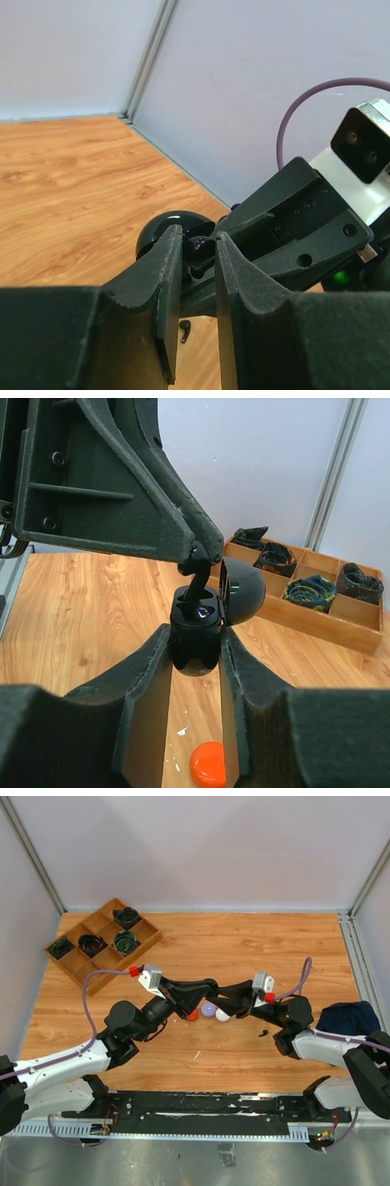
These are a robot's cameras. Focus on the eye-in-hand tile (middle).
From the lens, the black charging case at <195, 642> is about 4.8 inches away.
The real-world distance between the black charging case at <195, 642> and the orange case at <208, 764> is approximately 10.0 inches.
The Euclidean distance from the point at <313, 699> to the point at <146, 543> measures 4.1 inches.
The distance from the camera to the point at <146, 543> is 5.0 inches.
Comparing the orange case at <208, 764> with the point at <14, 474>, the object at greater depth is the orange case at <208, 764>.
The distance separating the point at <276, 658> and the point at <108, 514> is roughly 16.4 inches.
